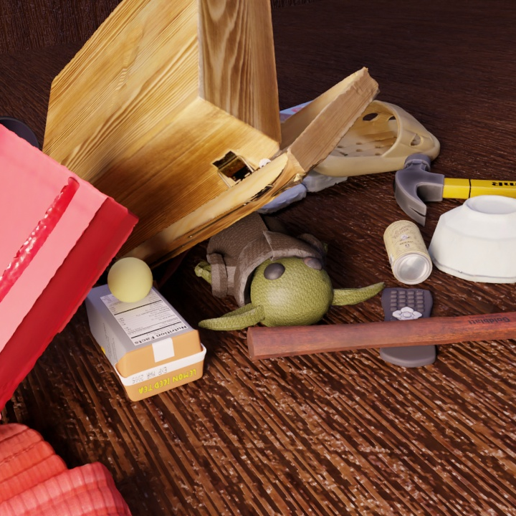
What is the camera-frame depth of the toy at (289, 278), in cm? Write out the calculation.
Edge pixels: (215, 294), (382, 282)
Real size across the view ≈ 16.1 cm
Apparent size = √((382 − 215)² + (294 − 282)²) = 167 px
Focal length ≈ 660 px
Depth = focal length × real size ÷ apparent size = 660 × 16.1 ÷ 167 = 63.6 cm
